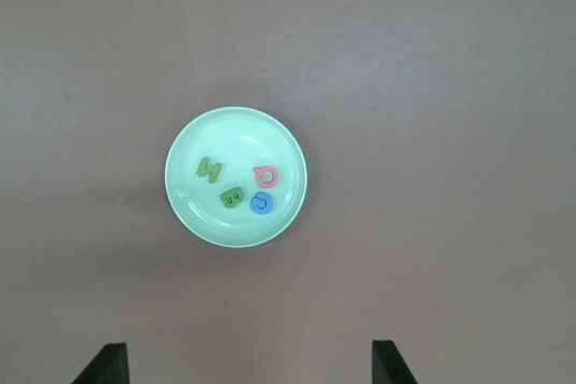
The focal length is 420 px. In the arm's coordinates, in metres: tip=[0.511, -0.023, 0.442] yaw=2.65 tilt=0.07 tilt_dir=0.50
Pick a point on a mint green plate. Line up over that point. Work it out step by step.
Mint green plate: pixel (236, 164)
Where the gripper would land: (278, 187)
Offset right in the image ≈ -0.061 m
Offset up in the image ≈ 0.033 m
Image right, in the arm's axes = (cos(yaw), sin(yaw)) = (cos(2.65), sin(2.65)) = (-0.882, 0.472)
Image up, in the arm's axes = (-sin(yaw), cos(yaw)) = (-0.472, -0.882)
Move = offset right × image right + offset up × image up = -0.061 × (-0.882, 0.472) + 0.033 × (-0.472, -0.882) = (0.038, -0.058) m
New position = tip + move = (0.511, -0.023) + (0.038, -0.058) = (0.549, -0.081) m
Length of the move = √(0.038² + (-0.058)²) = 0.069 m
Lined up before the move (within 0.02 m)? 0.069 ≥ 0.02, so no
